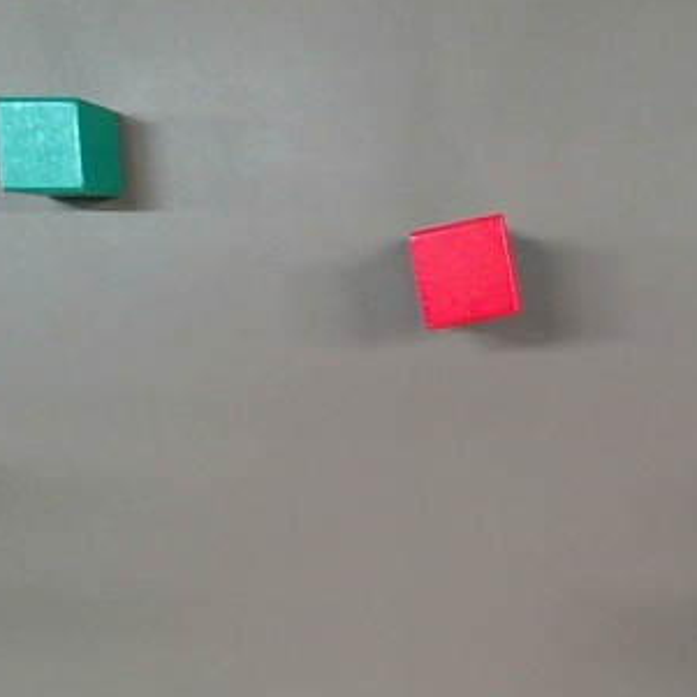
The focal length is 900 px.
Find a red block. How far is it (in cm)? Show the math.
Location: (464, 258)
Edges: (455, 224), (474, 322)
Apparent span = sqrt((474 - 455)^2 + (322 - 224)^2) = 100 px
True span: about 5.0 cm
Distance = focal length * true span / apparent span = 900 * 5.0 / 100 = 45.0 cm
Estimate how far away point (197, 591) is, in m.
0.602
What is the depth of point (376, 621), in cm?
59.7
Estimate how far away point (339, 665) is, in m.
0.606
